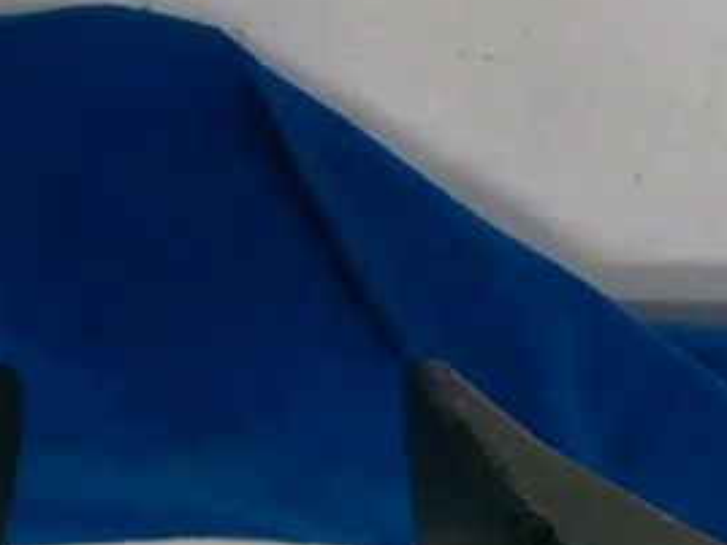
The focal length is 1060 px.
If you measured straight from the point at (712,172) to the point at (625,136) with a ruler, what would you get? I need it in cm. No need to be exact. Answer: ~2 cm
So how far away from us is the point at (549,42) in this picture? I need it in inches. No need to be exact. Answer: ~8 in
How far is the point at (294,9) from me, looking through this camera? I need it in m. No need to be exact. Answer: ~0.20 m
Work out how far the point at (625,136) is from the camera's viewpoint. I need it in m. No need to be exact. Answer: ~0.22 m
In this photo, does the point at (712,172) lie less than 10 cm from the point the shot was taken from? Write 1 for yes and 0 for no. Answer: 0
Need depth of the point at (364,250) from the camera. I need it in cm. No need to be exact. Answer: ~20 cm
